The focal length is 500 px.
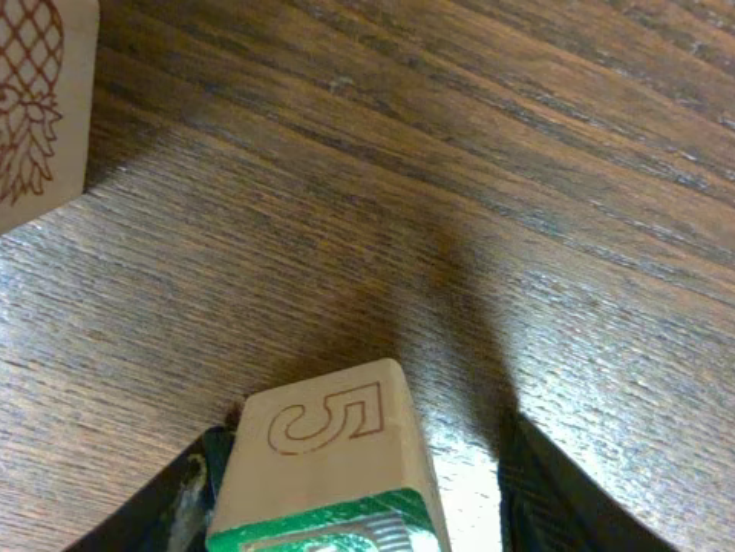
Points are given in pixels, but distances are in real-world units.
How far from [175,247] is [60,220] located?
19mm

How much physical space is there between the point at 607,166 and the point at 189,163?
6.6cm

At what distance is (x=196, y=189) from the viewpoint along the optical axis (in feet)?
0.26

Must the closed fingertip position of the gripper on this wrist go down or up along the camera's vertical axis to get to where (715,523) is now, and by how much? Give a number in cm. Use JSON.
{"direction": "down", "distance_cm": 2.0}

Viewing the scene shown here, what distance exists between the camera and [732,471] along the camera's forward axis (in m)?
0.10

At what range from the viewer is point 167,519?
65mm

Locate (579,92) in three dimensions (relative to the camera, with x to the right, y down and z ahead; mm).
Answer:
(32, -27, 75)

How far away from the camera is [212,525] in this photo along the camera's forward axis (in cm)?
6.6

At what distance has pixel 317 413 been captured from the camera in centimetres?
8.1

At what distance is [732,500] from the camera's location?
108 mm

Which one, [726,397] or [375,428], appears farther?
[726,397]

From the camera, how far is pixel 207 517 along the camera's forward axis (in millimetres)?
79

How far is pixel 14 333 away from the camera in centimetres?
8.7

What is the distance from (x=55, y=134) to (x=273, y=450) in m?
0.06

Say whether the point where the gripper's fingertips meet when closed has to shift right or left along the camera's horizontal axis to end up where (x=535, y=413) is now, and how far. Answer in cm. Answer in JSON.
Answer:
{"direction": "right", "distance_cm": 3.6}

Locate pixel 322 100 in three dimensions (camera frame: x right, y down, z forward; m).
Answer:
(-0.007, -0.026, 0.074)

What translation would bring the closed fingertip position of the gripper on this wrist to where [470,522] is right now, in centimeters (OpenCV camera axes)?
(2.6, 1.9, 1.3)

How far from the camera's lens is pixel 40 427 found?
0.10 m

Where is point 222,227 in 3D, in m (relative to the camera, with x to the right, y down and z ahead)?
(-0.024, -0.008, 0.081)

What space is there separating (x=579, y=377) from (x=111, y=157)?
90mm

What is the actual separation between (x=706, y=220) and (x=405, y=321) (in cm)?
5.3

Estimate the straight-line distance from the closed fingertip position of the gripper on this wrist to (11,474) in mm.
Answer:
70

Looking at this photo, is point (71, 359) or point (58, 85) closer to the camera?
point (58, 85)

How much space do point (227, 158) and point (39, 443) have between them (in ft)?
0.23
